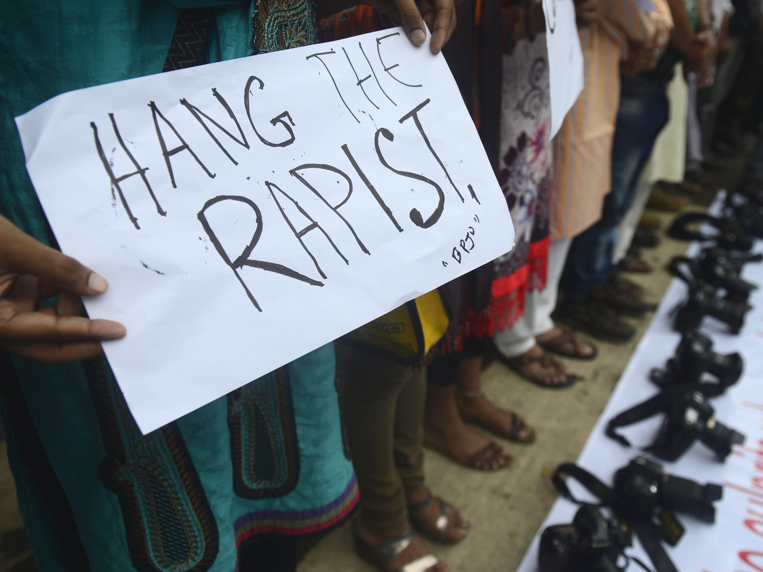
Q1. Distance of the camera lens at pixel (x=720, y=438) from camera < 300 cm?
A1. Yes

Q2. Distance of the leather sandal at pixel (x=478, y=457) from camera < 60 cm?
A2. No

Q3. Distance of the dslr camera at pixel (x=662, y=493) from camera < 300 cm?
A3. Yes

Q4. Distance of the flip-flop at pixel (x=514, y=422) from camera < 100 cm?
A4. No

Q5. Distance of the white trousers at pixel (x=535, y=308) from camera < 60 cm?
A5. No

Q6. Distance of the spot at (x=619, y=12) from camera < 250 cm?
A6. Yes

